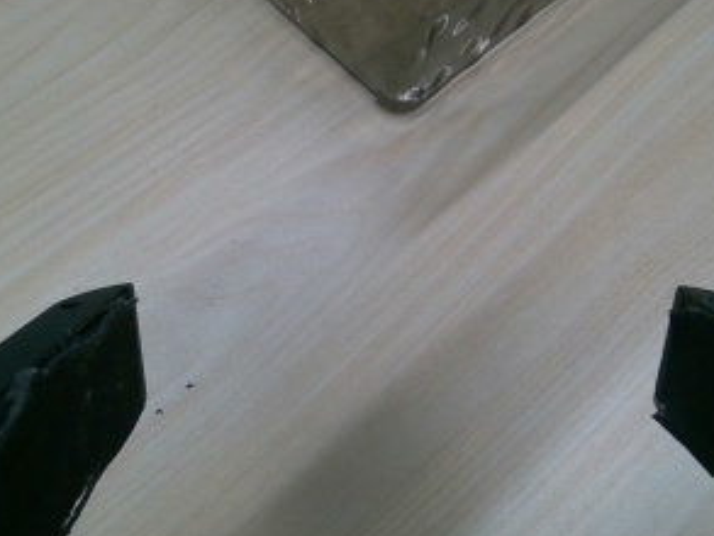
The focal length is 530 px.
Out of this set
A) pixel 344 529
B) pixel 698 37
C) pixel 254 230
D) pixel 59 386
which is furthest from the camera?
pixel 698 37

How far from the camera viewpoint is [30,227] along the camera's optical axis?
0.575 feet

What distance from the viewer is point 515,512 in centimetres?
14.4

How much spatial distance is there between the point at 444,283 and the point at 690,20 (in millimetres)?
147

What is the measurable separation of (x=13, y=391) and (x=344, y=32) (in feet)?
0.504

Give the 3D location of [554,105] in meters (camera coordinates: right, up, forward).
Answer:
(0.071, 0.058, 0.191)

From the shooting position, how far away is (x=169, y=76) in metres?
0.196

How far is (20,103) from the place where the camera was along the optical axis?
0.193m

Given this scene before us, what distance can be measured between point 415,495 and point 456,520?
0.042ft

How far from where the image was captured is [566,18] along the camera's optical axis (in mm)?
205

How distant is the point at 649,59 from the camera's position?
0.651ft

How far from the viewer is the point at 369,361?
159mm

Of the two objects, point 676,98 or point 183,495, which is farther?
point 676,98

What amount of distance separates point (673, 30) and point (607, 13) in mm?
25

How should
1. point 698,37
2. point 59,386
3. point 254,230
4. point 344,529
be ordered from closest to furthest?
point 59,386 < point 344,529 < point 254,230 < point 698,37

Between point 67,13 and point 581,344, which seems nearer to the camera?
point 581,344

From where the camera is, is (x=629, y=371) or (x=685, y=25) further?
(x=685, y=25)

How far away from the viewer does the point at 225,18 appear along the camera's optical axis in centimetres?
20.6

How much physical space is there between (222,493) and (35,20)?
0.193 m

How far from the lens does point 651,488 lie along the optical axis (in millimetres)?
146

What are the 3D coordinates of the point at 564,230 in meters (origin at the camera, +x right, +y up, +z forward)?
(0.068, 0.012, 0.174)

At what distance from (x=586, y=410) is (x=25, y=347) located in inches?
5.63

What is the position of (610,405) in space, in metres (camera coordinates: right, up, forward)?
(0.074, -0.040, 0.154)
